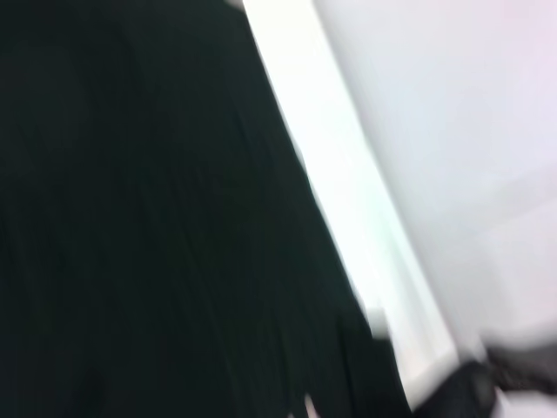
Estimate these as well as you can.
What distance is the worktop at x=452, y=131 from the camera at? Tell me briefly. The distance from the camera to the worktop at x=452, y=131 is 89.1 cm.
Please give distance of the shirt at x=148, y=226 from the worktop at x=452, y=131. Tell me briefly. Measured in 3D, the distance from the shirt at x=148, y=226 to the worktop at x=452, y=131 is 67.1 cm.
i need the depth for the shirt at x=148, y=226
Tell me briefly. In camera coordinates, the shirt at x=148, y=226 has a depth of 36.1 cm.
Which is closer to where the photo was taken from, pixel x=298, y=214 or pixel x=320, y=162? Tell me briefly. Of pixel x=298, y=214 and pixel x=320, y=162, nearest the camera position is pixel x=298, y=214.
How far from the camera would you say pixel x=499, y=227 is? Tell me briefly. The camera is separated from pixel x=499, y=227 by 84.7 cm.
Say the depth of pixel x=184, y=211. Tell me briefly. Pixel x=184, y=211 sits 40.5 cm from the camera.
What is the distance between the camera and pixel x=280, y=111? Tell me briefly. Looking through the camera, pixel x=280, y=111 is about 68.2 cm away.
